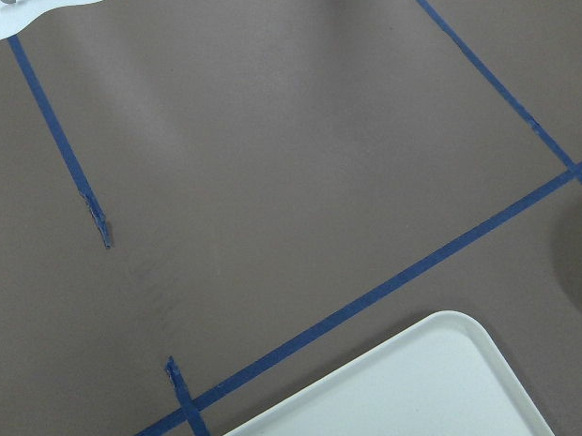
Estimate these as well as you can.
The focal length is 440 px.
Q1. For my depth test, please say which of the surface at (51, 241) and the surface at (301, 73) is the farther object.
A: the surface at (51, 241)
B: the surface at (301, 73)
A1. B

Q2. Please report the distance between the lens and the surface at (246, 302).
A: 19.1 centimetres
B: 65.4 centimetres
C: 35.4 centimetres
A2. C

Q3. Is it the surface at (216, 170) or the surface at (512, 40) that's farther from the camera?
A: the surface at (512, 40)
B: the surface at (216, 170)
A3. A

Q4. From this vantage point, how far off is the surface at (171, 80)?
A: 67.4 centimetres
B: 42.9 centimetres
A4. B

